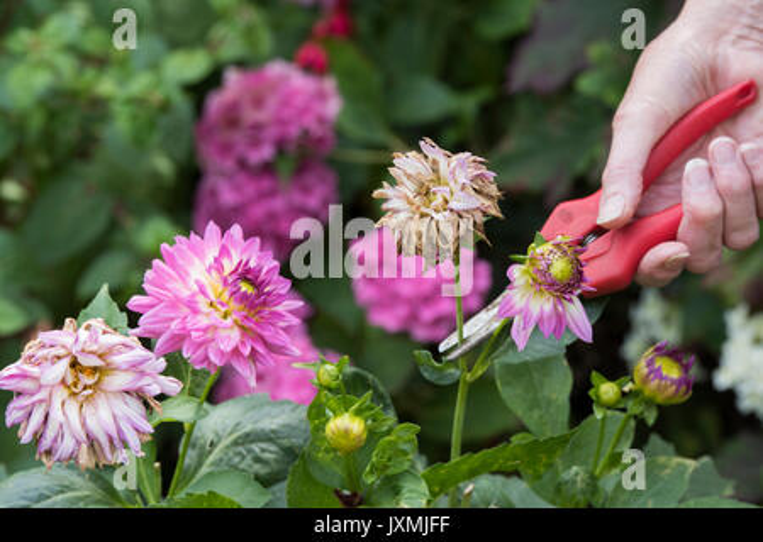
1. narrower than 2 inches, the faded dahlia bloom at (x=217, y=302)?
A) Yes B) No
B
